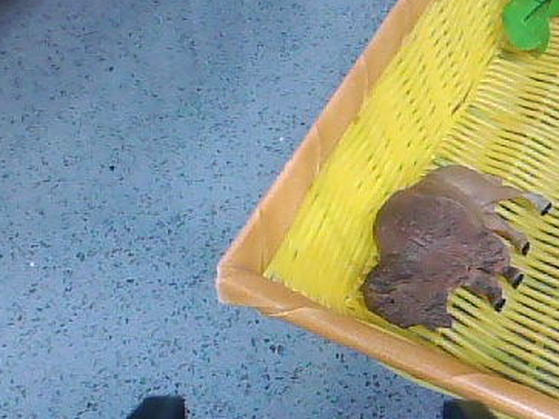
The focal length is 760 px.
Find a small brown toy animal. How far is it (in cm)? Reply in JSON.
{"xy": [439, 230], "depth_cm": 29.0}
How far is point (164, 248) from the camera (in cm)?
34.2
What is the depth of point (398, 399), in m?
0.30
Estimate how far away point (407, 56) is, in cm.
31.5
